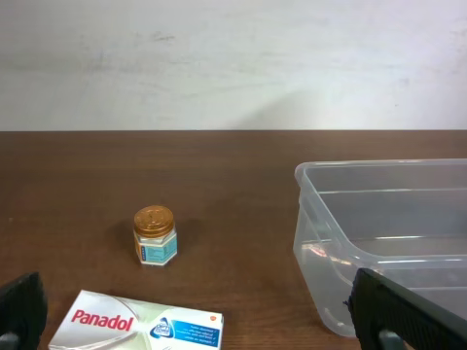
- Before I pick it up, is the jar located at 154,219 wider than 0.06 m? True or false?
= False.
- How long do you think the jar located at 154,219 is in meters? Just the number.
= 0.060
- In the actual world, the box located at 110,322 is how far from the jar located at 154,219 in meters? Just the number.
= 0.102
